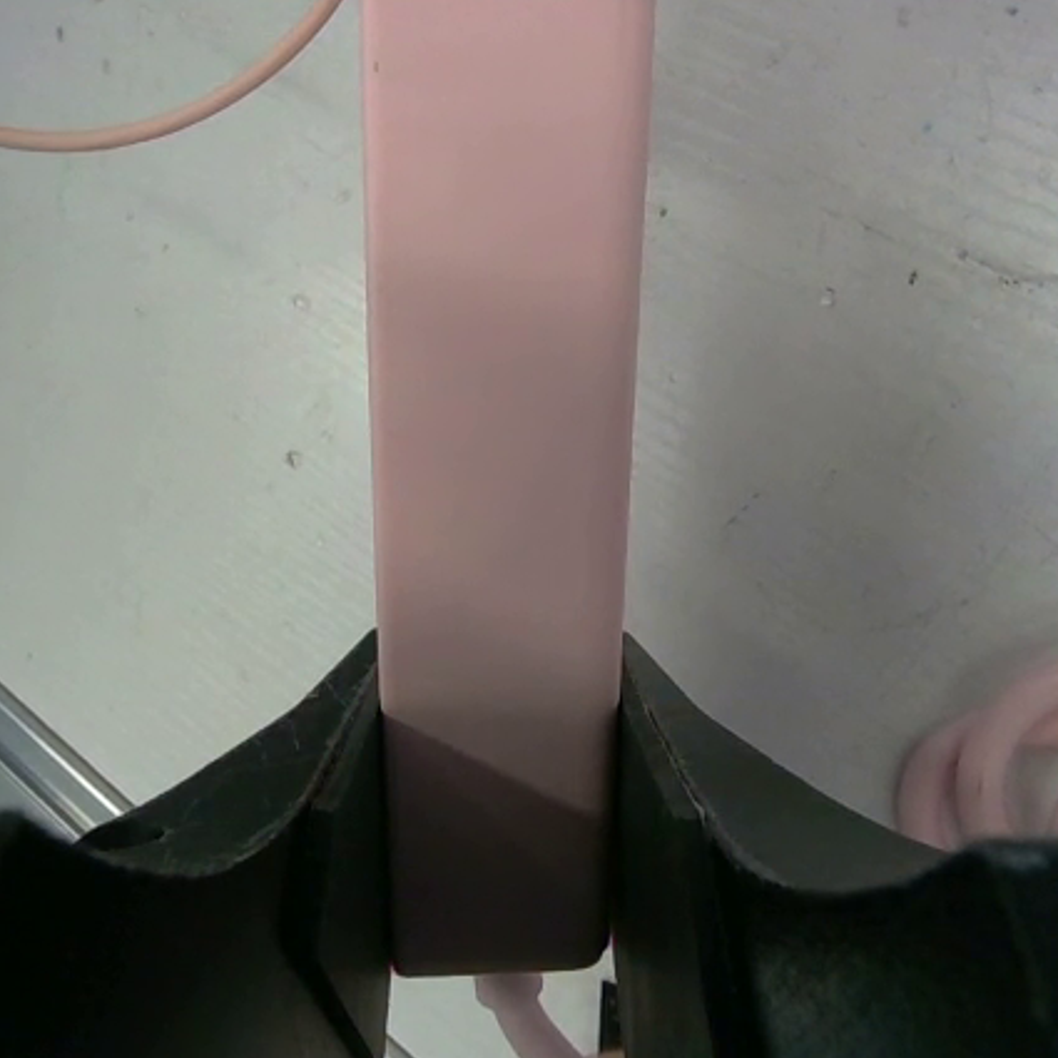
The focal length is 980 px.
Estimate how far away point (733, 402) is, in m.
0.180
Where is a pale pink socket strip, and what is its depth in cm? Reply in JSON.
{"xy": [506, 28], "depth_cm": 9.2}
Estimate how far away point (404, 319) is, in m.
0.099
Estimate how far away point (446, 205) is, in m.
0.097
